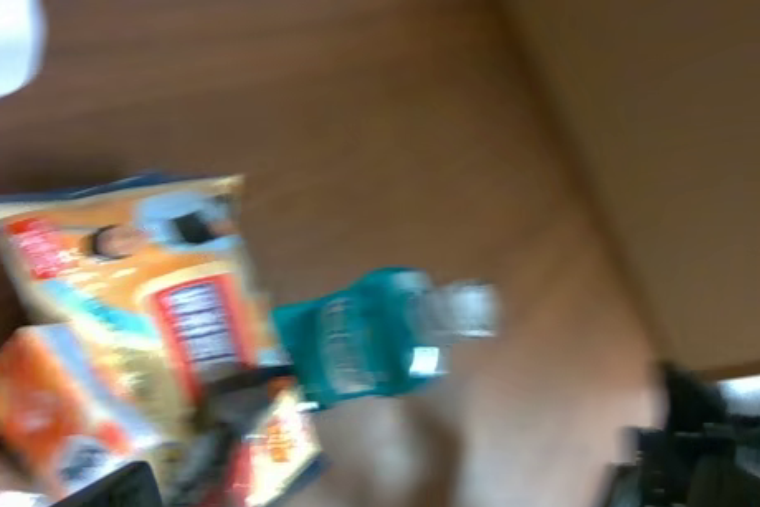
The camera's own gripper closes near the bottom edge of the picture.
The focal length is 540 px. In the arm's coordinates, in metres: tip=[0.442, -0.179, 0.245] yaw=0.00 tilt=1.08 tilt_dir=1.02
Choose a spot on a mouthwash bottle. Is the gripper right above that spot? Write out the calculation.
Mouthwash bottle: at (369, 337)
Going straight down, the gripper lands at: (59, 502)
Offset right in the picture ~ 0.112 m
Offset up in the picture ~ 0.092 m
Picture right, in the arm's axes = (cos(yaw), sin(yaw)) = (cos(0.00), sin(0.00)) = (1.000, 0.000)
Picture up, in the arm's axes = (-sin(yaw), cos(yaw)) = (0.000, 1.000)
Move = offset right * picture right + offset up * picture up = 0.112 * (1.000, 0.000) + 0.092 * (0.000, 1.000) = (0.112, 0.092) m
Goal = tip + move = (0.442, -0.179) + (0.112, 0.092) = (0.554, -0.087) m
Length of the move = sqrt(0.112**2 + 0.092**2) = 0.145 m
Lined up (within 0.02 m)? 0.145 >= 0.02, so no
